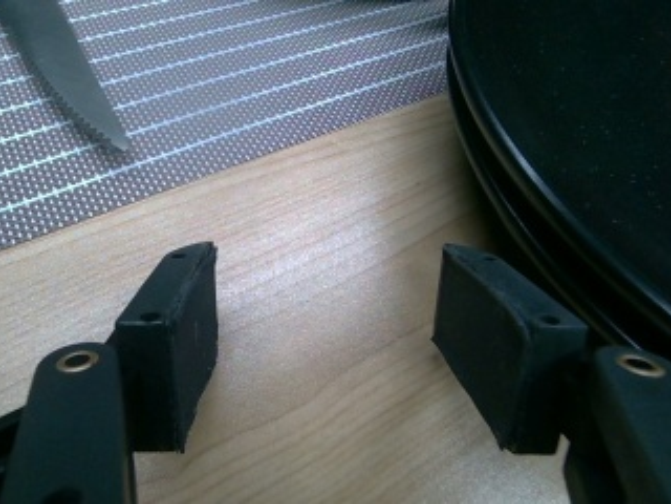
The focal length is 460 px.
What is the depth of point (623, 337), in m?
0.089
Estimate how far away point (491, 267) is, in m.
0.086
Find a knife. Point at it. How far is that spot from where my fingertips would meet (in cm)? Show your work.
Where the fingertips would meet: pixel (325, 261), depth ≈ 11.2 cm
Knife: pixel (59, 64), depth ≈ 14.8 cm
Ahead = object depth - fingertip depth = 14.8 - 11.2 = 3.6 cm
Right of the fingertips ≈ -8.3 cm
Down from the fingertips ≈ -6.4 cm
Distance = sqrt(ahead^2 + right^2 + down^2) = sqrt(3.6^2 + (-8.3)^2 + (-6.4)^2) = 11.1 cm
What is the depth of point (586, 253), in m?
0.086
